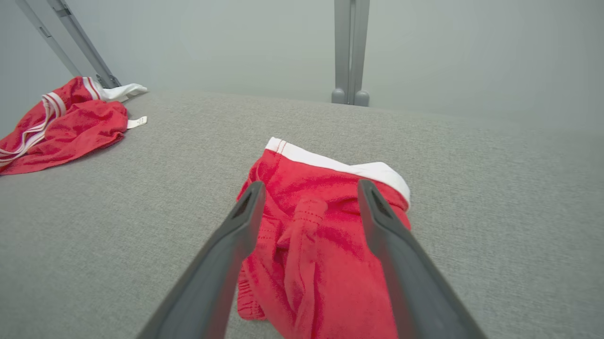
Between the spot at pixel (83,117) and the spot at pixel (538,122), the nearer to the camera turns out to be the spot at pixel (83,117).
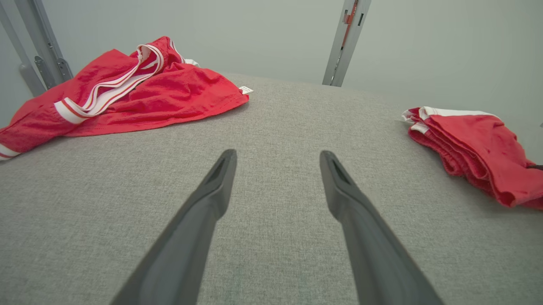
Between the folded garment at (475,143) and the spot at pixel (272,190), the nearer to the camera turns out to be the spot at pixel (272,190).
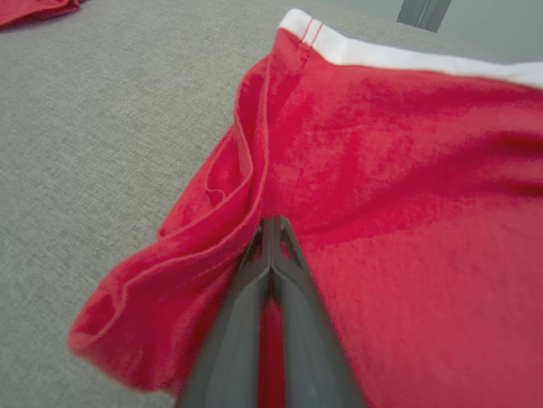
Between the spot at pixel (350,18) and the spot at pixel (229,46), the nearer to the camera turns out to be the spot at pixel (229,46).
